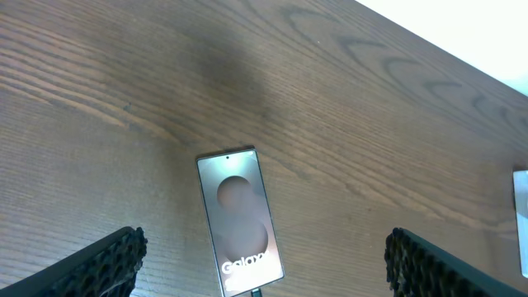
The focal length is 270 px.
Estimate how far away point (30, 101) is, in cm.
27.4
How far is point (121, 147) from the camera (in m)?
0.30
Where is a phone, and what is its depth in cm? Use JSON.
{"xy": [250, 268], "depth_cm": 31.3}
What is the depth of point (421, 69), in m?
0.52
